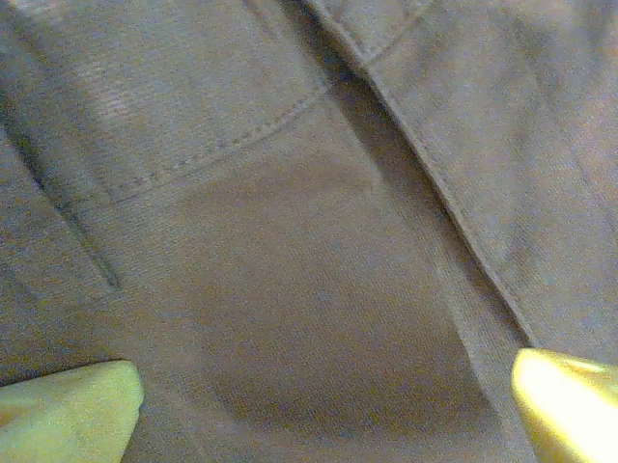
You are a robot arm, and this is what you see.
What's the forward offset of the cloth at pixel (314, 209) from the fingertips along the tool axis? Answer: about 1.0 inches
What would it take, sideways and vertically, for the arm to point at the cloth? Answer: left 0.1 inches, up 1.3 inches
